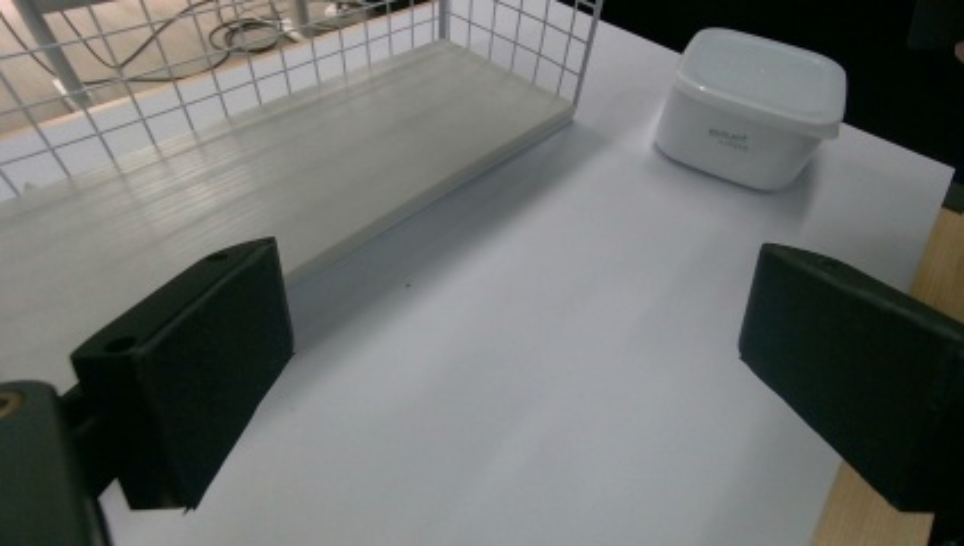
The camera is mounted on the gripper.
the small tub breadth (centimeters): 11
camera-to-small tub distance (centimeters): 33
